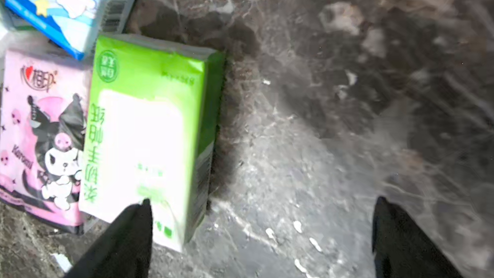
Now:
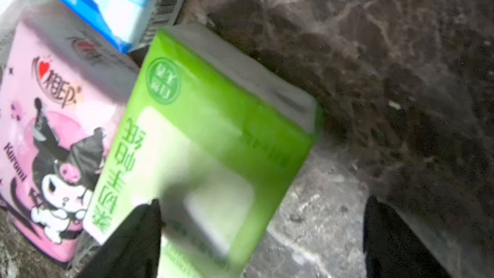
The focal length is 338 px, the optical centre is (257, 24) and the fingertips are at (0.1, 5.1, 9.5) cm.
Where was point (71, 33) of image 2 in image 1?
[44, 49]
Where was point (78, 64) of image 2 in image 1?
[52, 59]
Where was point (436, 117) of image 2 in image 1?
[292, 87]
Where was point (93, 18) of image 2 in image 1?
[58, 37]
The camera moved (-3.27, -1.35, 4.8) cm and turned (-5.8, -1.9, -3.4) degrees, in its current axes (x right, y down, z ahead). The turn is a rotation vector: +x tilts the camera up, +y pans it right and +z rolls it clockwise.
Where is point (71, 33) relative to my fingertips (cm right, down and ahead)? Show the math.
Match in image 1: (44, 49)
Lens distortion: small
Corrected for the turn = (44, 49) rotated by (5.8, 1.9, 3.4) degrees = (59, 3)
Shift in y = 3 - 33 = -30 px
Pixels from centre = 3 - 24 = -21 px
Depth = (focal length × move down - pixels from centre × move ahead) / shift = (338 × (-1.35) - (-21) × 4.8) / (-30) = (-456.3 - (-100.8)) / (-30) = -355.5 / (-30) = 11.8 cm
Right of the camera = (x - centre x) × depth / focal length = (71 - 257) × 11.8 / 338 = -6.5 cm
Down from the camera = (y - centre y) × depth / focal length = (33 - 24) × 11.8 / 338 = 0.3 cm
From the fingertips = (right, down, depth) - fingertips = (-6.5, 0.3, 11.8) - (0.1, 5.1, 9.5) = (-6.6, -4.8, 2.3) cm
Between the fingers? no
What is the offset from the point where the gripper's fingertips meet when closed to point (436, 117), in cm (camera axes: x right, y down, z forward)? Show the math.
Match in image 1: (292, 87)
Lens distortion: small
Corrected for the turn = (292, 87) rotated by (5.8, 1.9, 3.4) degrees = (300, 55)
Shift in x = 300 - 436 = -136 px
Pixels from centre = 300 - 257 = 43 px
Depth = (focal length × move right - pixels from centre × move ahead) / shift = (338 × (-3.27) - 43 × 4.8) / (-136) = (-1105.26 - 206.4) / (-136) = -1311.66 / (-136) = 9.6 cm
Right of the camera ≈ 5.1 cm
Down from the camera ≈ 2.5 cm
From the fingertips = (right, down, depth) - fingertips = (5.1, 2.5, 9.6) - (0.1, 5.1, 9.5) = (5.0, -2.6, 0.1) cm
Between the fingers? no
